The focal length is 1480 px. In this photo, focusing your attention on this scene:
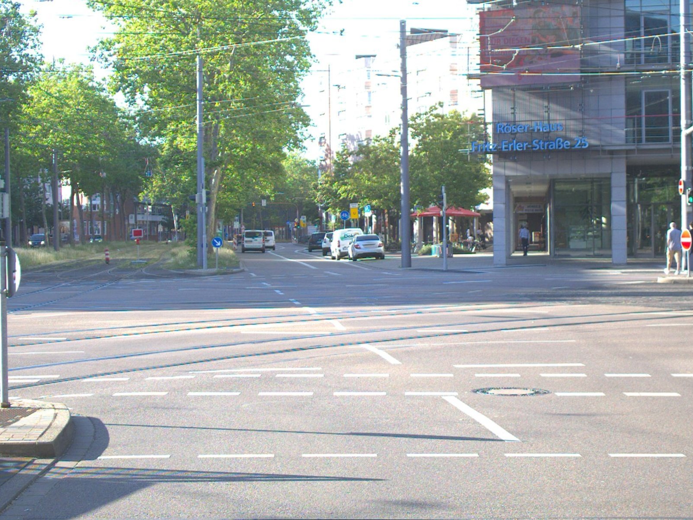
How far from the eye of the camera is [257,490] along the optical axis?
351 inches

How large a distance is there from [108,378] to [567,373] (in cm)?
505

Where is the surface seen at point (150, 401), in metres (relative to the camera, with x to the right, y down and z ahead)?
(-1.82, 1.30, 13.72)

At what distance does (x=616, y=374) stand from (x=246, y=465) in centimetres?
735

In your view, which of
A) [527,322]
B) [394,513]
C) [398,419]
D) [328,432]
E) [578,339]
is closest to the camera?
[394,513]

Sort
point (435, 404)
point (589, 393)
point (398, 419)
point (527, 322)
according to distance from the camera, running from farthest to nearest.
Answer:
point (527, 322)
point (589, 393)
point (435, 404)
point (398, 419)

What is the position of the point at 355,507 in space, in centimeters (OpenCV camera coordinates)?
(5, 141, 849)

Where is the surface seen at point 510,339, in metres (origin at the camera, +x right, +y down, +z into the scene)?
(2.32, 1.12, 21.04)

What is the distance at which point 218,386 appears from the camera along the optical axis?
15003mm

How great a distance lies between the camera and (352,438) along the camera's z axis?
1128cm

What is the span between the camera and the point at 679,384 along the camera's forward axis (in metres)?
15.3

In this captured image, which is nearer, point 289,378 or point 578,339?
point 289,378

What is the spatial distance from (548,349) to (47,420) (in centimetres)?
921

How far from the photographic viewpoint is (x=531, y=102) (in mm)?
64300

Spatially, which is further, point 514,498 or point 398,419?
point 398,419

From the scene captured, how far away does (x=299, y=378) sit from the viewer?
15.8 meters

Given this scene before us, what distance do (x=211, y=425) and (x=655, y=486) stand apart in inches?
161

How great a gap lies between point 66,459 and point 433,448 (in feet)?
8.63

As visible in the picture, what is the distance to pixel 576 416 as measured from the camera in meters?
12.7

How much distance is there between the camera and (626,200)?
62.8 meters

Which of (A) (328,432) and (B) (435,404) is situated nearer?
(A) (328,432)

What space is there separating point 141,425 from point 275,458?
6.82ft

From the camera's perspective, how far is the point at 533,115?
211 ft
